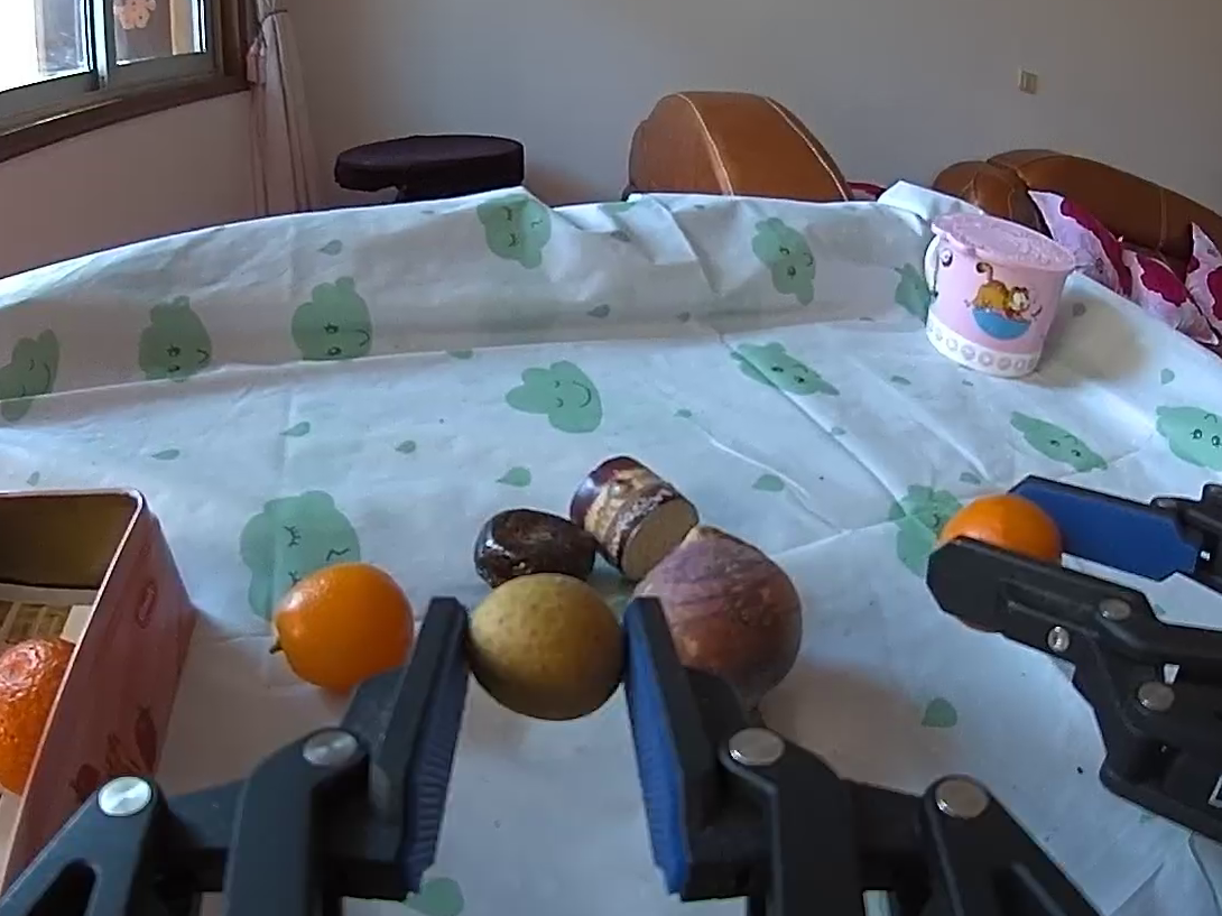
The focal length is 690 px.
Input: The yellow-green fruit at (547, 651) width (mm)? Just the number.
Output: 25
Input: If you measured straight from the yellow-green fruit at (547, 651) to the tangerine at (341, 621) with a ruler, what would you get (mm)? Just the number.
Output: 89
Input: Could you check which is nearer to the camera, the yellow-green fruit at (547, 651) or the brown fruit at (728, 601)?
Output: yellow-green fruit
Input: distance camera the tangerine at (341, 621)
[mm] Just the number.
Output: 174
